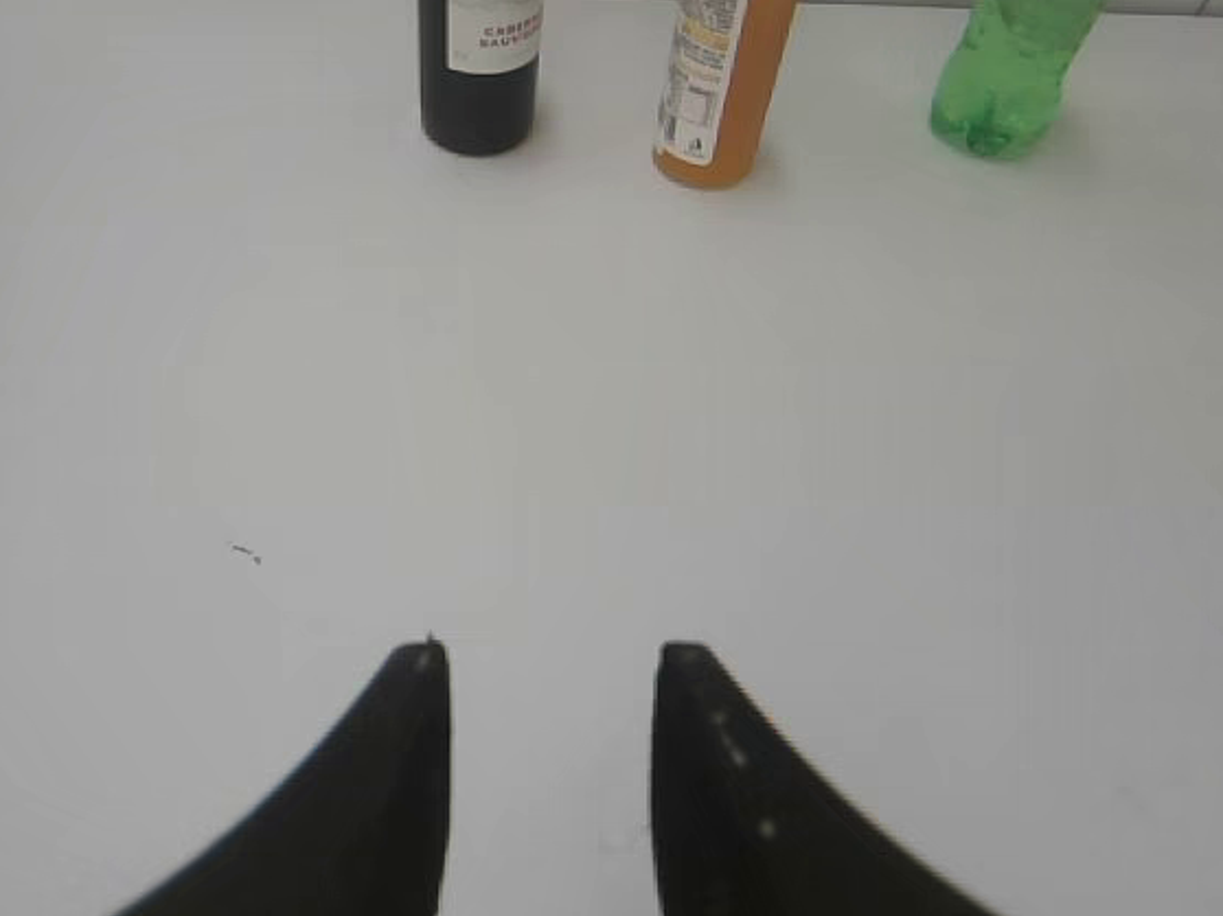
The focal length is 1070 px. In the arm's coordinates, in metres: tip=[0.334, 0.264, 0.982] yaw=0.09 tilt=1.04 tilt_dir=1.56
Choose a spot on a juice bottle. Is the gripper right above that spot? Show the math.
Juice bottle: at (726, 66)
Going straight down, the gripper lands: below the picture
Error right in the picture ~ 0.105 m
Error up in the picture ~ 0.379 m
Picture right, in the arm's axes = (cos(yaw), sin(yaw)) = (cos(0.09), sin(0.09)) = (0.996, 0.090)
Picture up, in the arm's axes = (-sin(yaw), cos(yaw)) = (-0.090, 0.996)
Move = error right * picture right + error up * picture up = 0.105 * (0.996, 0.090) + 0.379 * (-0.090, 0.996) = (0.070, 0.387) m
New position = tip + move = (0.334, 0.264) + (0.070, 0.387) = (0.404, 0.651) m
Distance to move = sqrt(0.070**2 + 0.387**2) = 0.393 m
Lined up (within 0.02 m)? 0.393 >= 0.02, so no
